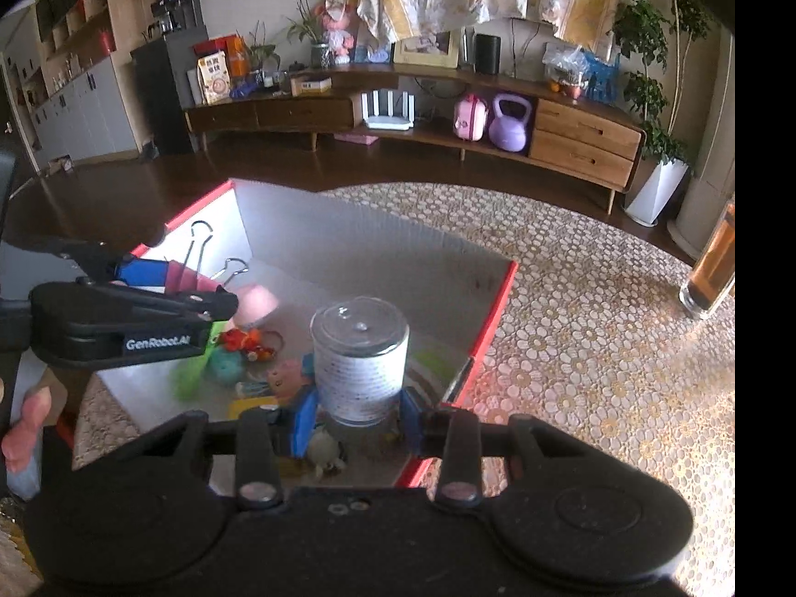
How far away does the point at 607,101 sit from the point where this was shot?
109.3 cm
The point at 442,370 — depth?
22.9 cm
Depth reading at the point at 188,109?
169.2 cm
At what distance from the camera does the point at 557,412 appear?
24.5 cm
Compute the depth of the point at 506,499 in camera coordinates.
5.2 cm
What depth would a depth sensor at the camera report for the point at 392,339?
11.8 cm
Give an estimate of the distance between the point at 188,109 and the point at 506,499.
239.8 cm
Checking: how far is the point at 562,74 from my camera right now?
100.9 cm
